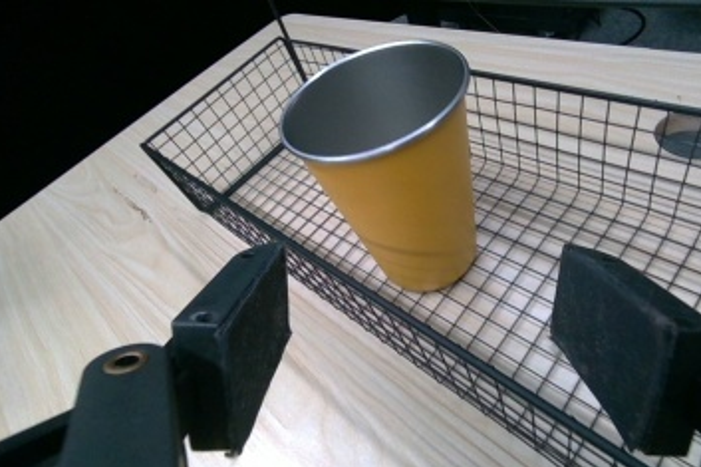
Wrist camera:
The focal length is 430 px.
Q: What does the yellow metal cup measure lengthwise?
A: About 11 cm.
Q: Verify: width of the yellow metal cup > 11 cm?
A: No
Q: Please report the distance between the lens and the yellow metal cup.
A: Looks like 23 cm.
